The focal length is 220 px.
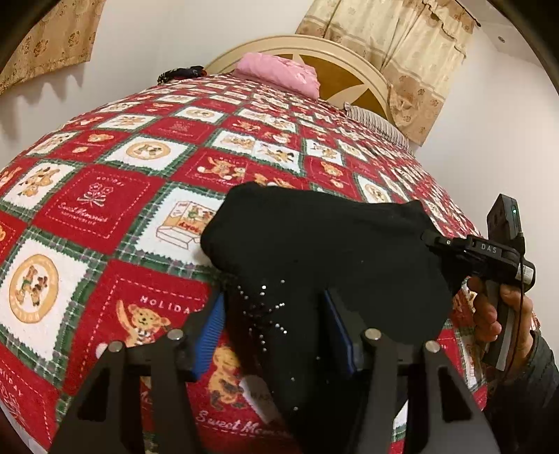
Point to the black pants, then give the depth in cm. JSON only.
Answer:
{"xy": [325, 244], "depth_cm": 13.8}

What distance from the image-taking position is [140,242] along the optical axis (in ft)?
0.41

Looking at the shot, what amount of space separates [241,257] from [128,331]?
0.251ft

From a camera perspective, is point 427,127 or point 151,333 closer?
point 151,333

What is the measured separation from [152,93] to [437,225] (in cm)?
76.5

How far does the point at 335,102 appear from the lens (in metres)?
1.44

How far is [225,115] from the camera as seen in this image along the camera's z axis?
1.201ft

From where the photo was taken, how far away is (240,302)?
4.04 inches

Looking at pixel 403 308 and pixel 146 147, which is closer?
pixel 403 308

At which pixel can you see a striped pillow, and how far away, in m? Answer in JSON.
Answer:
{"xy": [380, 125], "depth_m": 1.288}

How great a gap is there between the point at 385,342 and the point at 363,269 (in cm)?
8.0

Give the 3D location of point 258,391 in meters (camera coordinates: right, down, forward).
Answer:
(-0.008, 0.081, 0.092)

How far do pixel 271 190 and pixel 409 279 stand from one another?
13.7 centimetres

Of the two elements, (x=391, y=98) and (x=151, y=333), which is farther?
(x=391, y=98)

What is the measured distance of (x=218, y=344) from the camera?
0.10 meters

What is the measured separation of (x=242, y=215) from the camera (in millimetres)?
130

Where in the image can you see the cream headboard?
(348,59)

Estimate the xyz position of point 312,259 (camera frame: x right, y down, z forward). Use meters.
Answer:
(0.024, 0.013, 0.127)

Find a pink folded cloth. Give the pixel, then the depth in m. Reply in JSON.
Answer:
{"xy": [280, 72], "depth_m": 1.029}

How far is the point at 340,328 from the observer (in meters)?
0.08

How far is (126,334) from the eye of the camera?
0.09 meters
